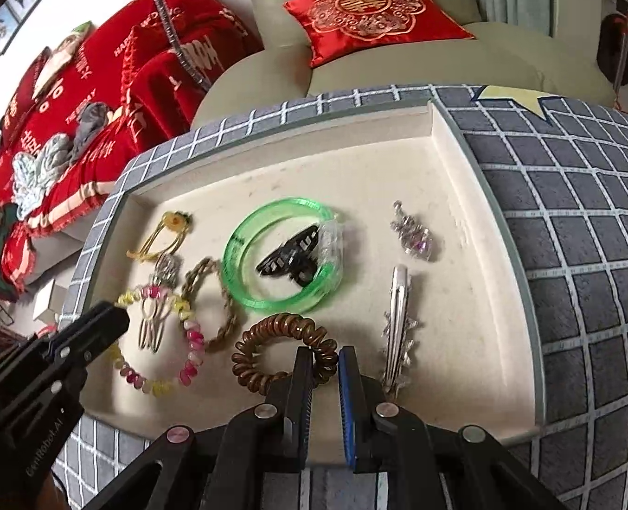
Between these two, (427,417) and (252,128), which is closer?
(427,417)

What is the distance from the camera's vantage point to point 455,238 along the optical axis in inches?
5.92

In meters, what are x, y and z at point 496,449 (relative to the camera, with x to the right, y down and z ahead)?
(0.048, 0.049, 0.050)

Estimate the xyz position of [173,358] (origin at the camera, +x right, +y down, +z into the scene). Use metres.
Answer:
(-0.093, 0.065, 0.163)

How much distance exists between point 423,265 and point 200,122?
532 millimetres

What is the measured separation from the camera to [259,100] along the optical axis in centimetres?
46.9

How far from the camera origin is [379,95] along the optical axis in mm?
251

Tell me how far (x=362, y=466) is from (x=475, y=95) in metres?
0.308

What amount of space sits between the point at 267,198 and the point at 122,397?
19.0 centimetres

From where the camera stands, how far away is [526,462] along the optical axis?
0.261 ft

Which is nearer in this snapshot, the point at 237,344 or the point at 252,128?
the point at 237,344

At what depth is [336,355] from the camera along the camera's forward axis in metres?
0.123

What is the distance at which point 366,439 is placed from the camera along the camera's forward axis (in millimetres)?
64

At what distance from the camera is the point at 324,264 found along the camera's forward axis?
147 mm

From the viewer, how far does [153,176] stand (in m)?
0.231

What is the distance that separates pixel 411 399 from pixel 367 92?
0.277 m

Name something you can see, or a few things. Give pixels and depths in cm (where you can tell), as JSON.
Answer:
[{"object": "crystal charm", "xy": [412, 235], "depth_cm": 15.3}, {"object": "green bangle", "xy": [240, 242]}, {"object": "coil hair tie", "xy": [282, 353]}, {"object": "long silver clip", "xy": [398, 320], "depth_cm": 13.1}, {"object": "silver comb", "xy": [156, 302], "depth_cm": 18.2}]
